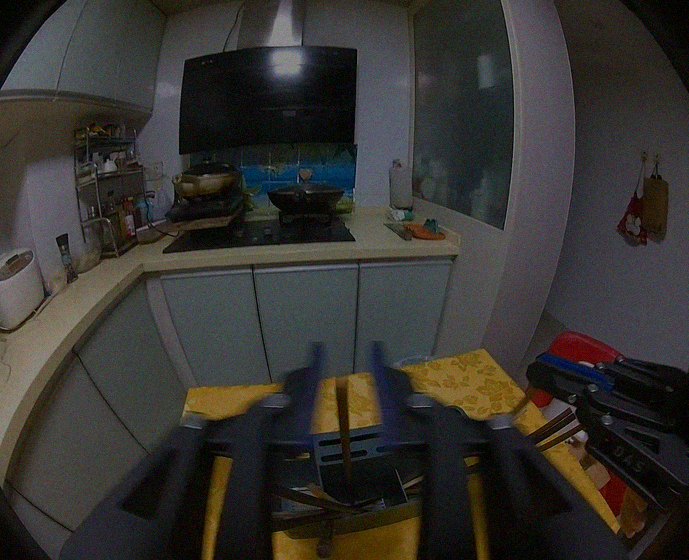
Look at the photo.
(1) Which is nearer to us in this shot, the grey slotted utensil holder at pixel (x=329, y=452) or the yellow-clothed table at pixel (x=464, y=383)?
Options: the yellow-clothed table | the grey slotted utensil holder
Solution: the grey slotted utensil holder
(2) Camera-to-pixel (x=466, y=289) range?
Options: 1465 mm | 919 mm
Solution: 919 mm
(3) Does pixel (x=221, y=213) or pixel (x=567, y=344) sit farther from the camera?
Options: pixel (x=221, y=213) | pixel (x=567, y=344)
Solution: pixel (x=221, y=213)
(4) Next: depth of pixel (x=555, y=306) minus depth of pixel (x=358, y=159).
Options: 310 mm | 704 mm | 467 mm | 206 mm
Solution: 467 mm
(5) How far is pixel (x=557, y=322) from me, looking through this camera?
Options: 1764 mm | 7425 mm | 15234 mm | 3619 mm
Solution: 1764 mm
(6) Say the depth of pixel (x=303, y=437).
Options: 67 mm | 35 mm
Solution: 67 mm
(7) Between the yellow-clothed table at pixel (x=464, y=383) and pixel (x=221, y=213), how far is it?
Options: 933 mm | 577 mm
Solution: 933 mm
